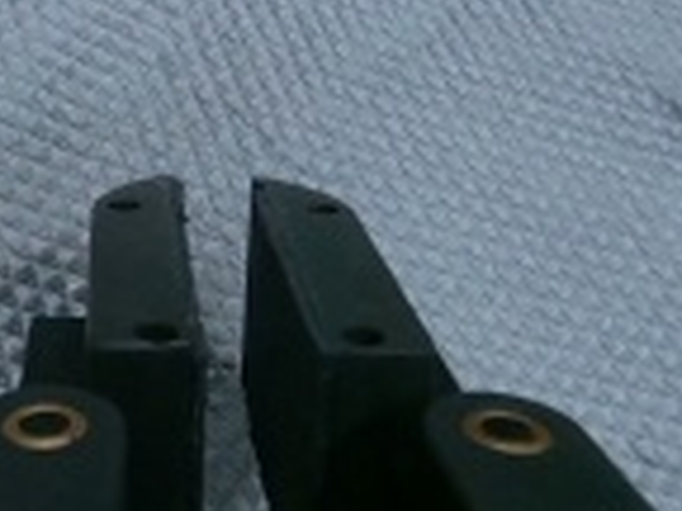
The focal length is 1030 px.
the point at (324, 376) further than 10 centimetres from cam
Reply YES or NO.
NO.
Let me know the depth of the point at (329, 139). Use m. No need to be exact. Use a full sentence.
Relative to the camera, the point at (329, 139) sits at a depth of 0.14 metres.
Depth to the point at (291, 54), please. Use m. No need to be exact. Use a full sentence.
Looking through the camera, the point at (291, 54) is about 0.14 metres away.
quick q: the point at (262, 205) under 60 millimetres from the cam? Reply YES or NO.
NO.
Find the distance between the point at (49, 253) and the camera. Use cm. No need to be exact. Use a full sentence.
The point at (49, 253) lies at roughly 10 centimetres from the camera.
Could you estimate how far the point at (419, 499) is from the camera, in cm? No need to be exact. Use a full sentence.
The estimated depth of the point at (419, 499) from the camera is 7 centimetres.
